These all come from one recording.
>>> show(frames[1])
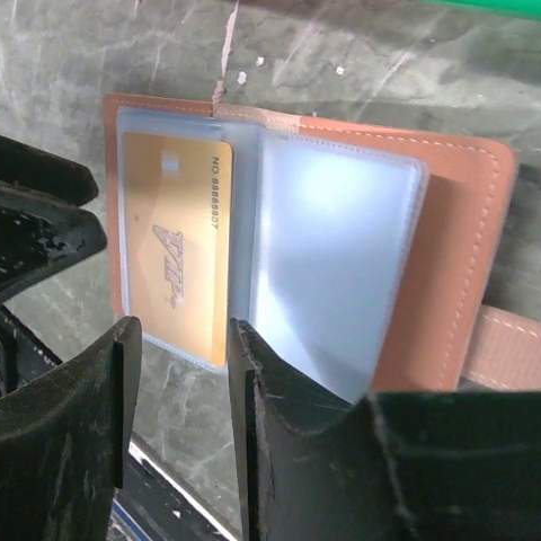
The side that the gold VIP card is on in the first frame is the left.
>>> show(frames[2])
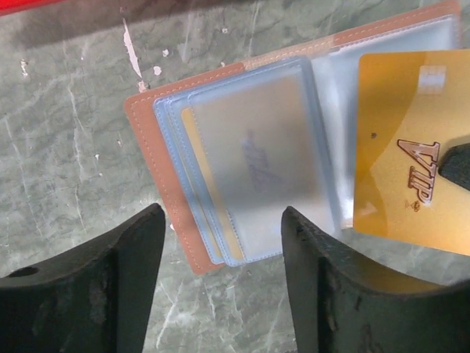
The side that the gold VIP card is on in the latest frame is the right.
